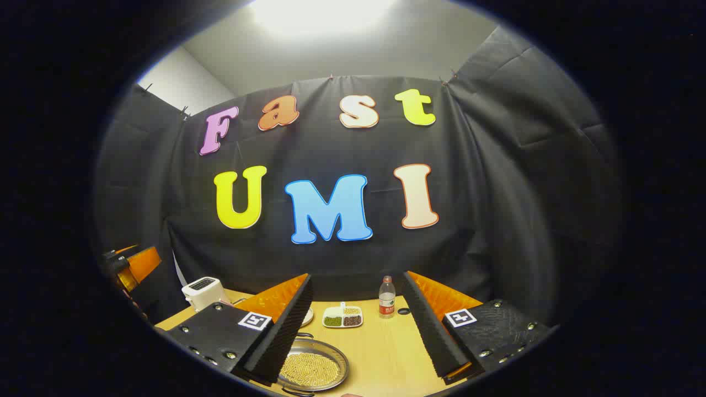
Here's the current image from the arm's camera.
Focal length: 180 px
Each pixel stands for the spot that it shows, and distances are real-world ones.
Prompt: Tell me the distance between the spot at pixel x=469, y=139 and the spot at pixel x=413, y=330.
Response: about 95.5 centimetres

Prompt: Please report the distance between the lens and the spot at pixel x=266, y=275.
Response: about 71.9 centimetres

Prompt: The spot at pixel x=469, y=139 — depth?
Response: about 68.2 centimetres

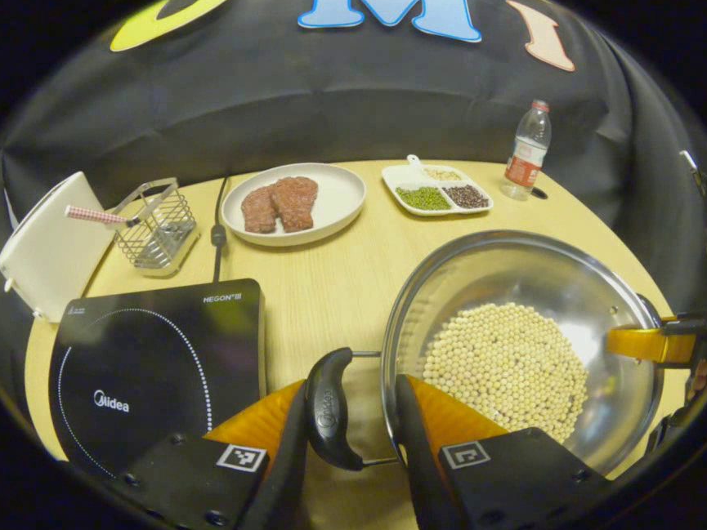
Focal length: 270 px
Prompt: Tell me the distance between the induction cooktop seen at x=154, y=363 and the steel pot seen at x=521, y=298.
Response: about 33.8 centimetres

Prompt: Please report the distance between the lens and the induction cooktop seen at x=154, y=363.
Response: about 15.0 centimetres

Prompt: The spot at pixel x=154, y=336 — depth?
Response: about 16.8 centimetres

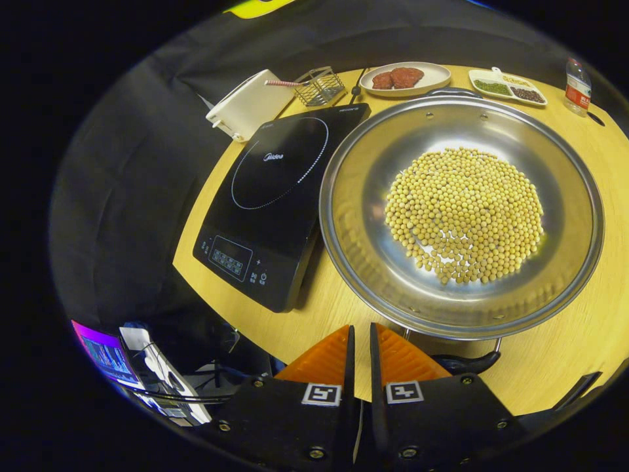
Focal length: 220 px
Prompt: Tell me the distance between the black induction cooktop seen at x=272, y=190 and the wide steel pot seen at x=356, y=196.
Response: about 12.6 centimetres

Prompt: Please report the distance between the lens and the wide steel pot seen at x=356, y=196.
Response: about 22.0 centimetres

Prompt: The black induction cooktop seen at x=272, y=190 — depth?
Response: about 28.4 centimetres

